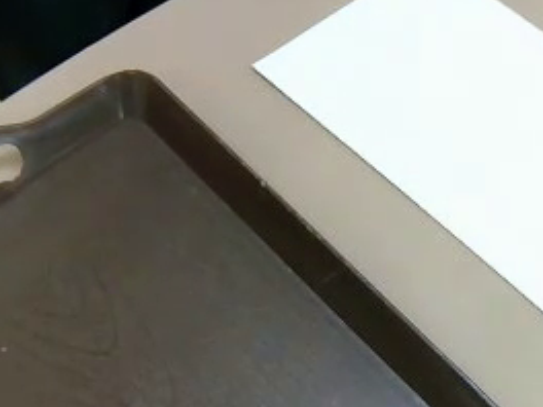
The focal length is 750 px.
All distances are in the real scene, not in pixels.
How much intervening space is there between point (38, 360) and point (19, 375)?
0.014m

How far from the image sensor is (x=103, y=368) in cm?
41.6

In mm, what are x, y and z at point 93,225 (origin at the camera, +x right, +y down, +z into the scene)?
(-114, 12, 467)

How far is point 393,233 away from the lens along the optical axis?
1.567 ft

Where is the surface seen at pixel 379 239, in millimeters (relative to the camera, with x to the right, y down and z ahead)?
(69, 23, 474)

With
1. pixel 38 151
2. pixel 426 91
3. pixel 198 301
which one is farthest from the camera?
pixel 426 91

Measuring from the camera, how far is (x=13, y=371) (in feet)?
1.357

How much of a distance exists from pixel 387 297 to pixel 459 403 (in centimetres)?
8.4

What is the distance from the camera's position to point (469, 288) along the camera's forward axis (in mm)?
458

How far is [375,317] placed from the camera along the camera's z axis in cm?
42.4

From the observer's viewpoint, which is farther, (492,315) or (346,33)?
(346,33)

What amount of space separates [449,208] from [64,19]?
50.3 centimetres

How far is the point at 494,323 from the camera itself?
17.52 inches

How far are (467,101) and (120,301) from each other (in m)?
0.292

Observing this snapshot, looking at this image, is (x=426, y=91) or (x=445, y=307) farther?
(x=426, y=91)

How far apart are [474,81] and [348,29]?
106 mm

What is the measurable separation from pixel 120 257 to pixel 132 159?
74mm

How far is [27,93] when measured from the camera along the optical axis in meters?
0.526

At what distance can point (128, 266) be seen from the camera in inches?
17.80

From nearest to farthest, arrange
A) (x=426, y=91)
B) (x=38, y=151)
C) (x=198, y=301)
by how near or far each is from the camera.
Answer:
(x=198, y=301) → (x=38, y=151) → (x=426, y=91)

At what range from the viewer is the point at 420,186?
49.8 cm

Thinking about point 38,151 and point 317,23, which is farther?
point 317,23

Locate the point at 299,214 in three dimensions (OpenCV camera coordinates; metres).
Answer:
(0.017, 0.007, 0.450)
